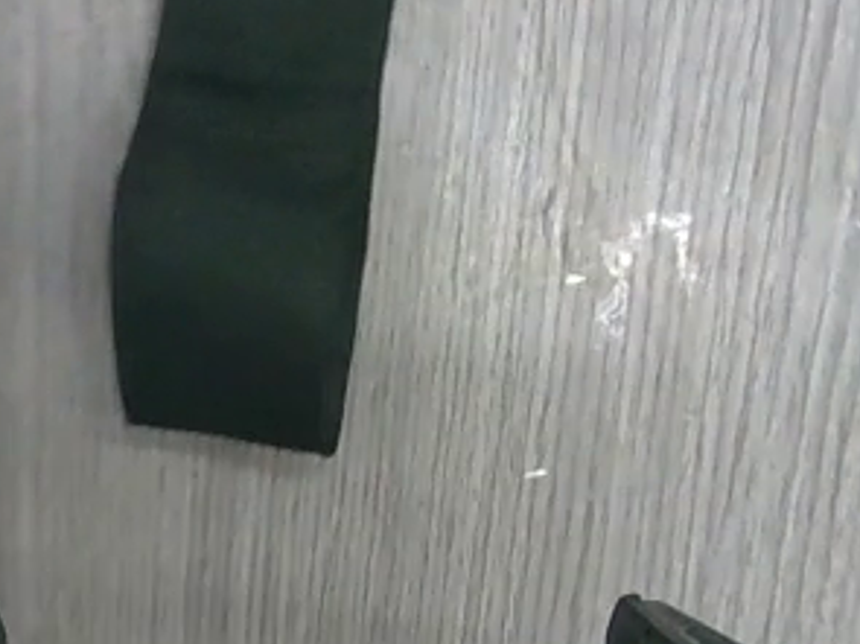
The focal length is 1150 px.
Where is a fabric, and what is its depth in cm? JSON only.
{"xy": [246, 185], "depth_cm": 18.6}
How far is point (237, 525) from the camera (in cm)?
20.6
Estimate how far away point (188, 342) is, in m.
0.186
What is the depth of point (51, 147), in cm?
19.2
